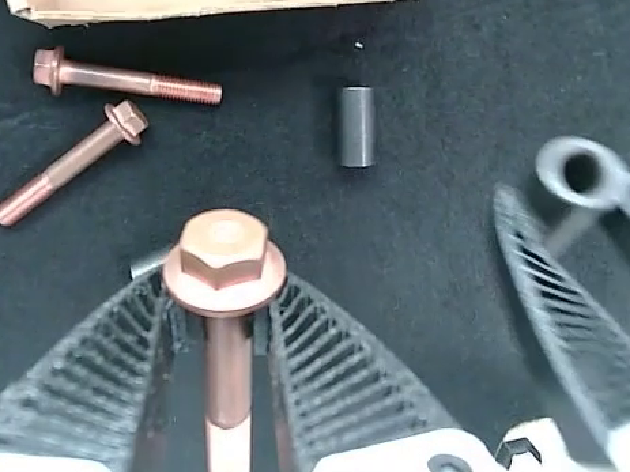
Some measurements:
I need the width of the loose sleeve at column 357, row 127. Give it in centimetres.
1.5 centimeters
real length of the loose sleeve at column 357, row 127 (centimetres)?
Best guess, 3.4 centimeters.
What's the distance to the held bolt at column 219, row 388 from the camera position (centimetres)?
I'd estimate 12.9 centimeters.
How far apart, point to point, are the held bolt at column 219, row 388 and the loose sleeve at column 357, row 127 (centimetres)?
I'd say 15.5 centimeters.
